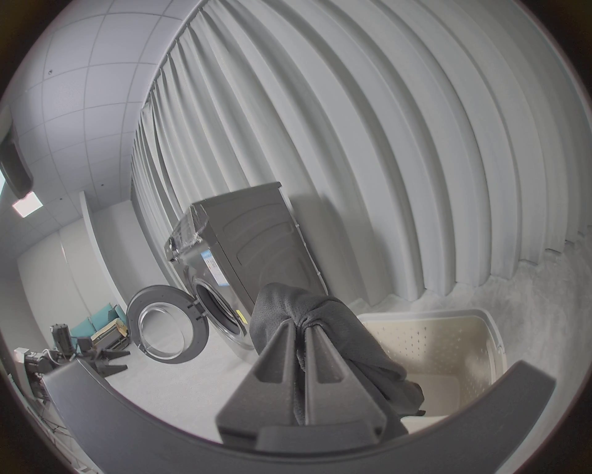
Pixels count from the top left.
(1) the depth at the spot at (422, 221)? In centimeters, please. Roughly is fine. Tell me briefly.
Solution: The spot at (422, 221) appears at a camera distance of 61 centimeters.
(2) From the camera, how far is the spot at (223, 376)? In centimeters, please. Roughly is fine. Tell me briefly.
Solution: The spot at (223, 376) appears at a camera distance of 75 centimeters.
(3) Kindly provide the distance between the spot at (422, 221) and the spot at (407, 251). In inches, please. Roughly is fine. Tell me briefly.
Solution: The straight-line distance between the spot at (422, 221) and the spot at (407, 251) is 6 inches.
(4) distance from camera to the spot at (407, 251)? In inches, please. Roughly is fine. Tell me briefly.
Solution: The spot at (407, 251) is at a depth of 26 inches.
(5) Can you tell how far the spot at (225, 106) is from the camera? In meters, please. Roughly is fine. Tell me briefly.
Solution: The distance between the lens and the spot at (225, 106) is 0.80 meters.
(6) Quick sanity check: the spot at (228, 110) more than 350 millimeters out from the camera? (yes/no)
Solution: yes
